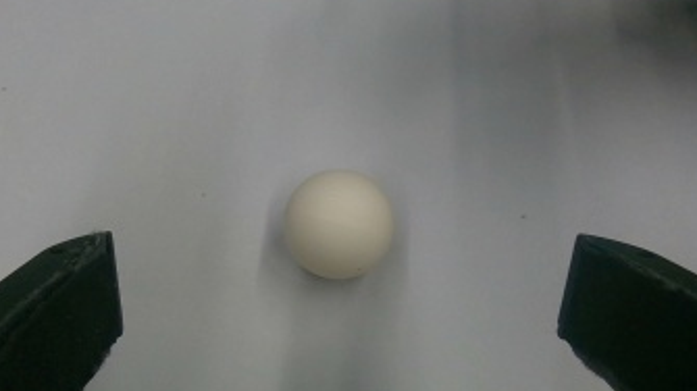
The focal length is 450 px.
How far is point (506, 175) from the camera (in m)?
0.199
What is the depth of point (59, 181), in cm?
20.9
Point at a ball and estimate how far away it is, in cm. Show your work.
Location: (338, 225)
Edges: (284, 225), (394, 225)
Size in pixels = 394 - 284 = 110 px
Physical size ≈ 3.9 cm
Depth = focal length × physical size / size in pixels = 450 × 3.9 / 110 = 16.0 cm
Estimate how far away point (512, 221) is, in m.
0.189
